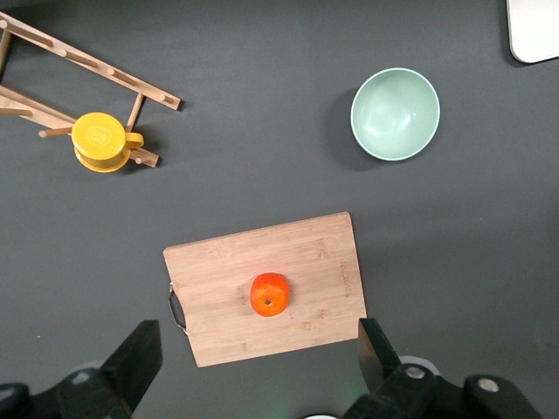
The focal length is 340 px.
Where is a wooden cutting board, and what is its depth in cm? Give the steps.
Location: (212, 271)
Edges: (182, 307), (359, 273)
Apparent size = sqrt((359 - 182)^2 + (307 - 273)^2) = 180 px
Real size ≈ 32.3 cm
Depth = focal length * real size / apparent size = 340 * 32.3 / 180 = 61.0 cm
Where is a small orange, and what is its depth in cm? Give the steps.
Location: (271, 287)
Edges: (269, 272), (269, 316)
Apparent size = 316 - 272 = 44 px
Real size ≈ 7.2 cm
Depth = focal length * real size / apparent size = 340 * 7.2 / 44 = 55.6 cm
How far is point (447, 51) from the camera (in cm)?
53.9
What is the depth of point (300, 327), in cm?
62.2
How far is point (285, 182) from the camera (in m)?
0.58
